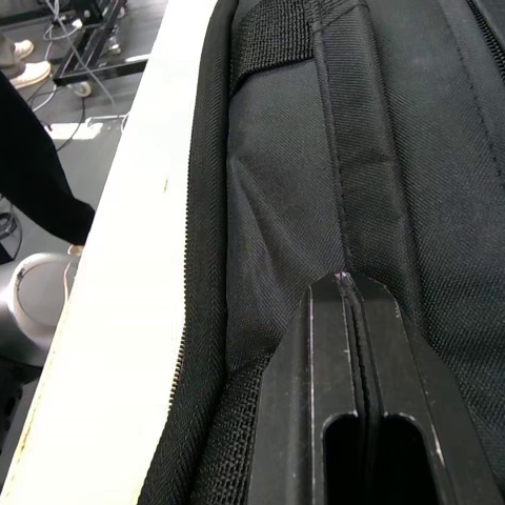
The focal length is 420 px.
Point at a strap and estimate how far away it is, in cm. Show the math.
Pixel: (271, 37)
Endpoints: (232, 54), (305, 20)
Apparent size = sqrt((305 - 232)^2 + (54 - 20)^2) = 81 px
Physical size: about 3.0 cm
Depth = focal length * physical size / apparent size = 420 * 3.0 / 81 = 15.6 cm
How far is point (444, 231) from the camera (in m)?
0.099
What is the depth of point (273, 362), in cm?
6.8
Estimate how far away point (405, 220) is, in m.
0.101
